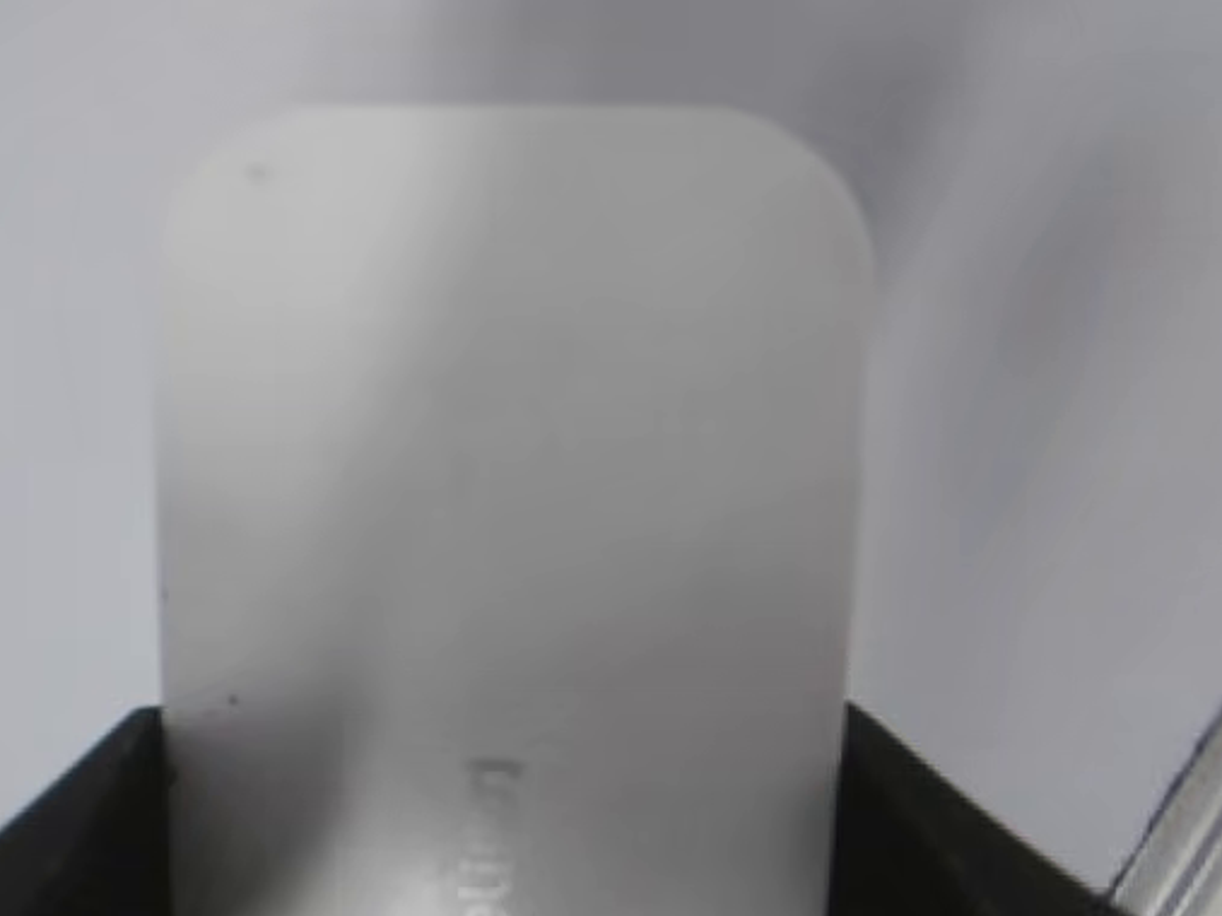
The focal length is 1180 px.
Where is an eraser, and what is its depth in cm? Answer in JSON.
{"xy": [507, 603], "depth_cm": 10.6}
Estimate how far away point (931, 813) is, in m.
0.092
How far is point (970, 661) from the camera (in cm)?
23.4
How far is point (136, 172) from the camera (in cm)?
21.6
